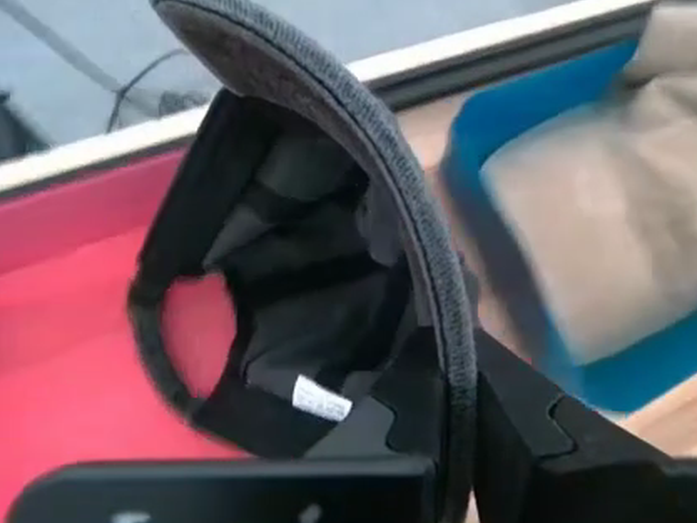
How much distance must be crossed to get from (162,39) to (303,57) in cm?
132.3

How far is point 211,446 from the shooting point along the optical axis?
29.4 cm

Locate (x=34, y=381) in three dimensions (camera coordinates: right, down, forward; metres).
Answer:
(-0.159, 0.061, 0.291)

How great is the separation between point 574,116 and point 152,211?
25.6 cm

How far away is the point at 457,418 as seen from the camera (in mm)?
82

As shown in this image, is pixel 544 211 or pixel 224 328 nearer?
pixel 544 211

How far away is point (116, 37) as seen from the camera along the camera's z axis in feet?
4.07

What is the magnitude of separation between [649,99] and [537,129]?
66 mm

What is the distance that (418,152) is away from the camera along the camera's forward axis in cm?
33.5

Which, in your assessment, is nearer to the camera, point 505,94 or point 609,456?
point 609,456

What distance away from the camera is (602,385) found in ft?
0.92

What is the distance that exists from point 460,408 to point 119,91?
1301 millimetres

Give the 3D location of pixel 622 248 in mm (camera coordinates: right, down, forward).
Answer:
(151, -7, 284)

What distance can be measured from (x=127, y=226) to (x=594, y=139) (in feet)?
0.88

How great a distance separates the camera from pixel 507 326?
0.32m

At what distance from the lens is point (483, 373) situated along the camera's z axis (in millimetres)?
82

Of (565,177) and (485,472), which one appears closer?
(485,472)

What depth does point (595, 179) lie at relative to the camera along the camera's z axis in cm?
29.0

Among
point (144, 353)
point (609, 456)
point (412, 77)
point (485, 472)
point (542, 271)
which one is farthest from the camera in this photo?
point (412, 77)

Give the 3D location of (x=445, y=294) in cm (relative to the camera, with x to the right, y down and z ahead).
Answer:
(1.5, 0.5, 8.1)

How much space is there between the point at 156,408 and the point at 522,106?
0.867ft

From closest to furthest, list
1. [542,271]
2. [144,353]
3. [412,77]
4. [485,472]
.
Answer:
1. [485,472]
2. [542,271]
3. [144,353]
4. [412,77]

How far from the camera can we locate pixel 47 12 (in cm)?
123.0
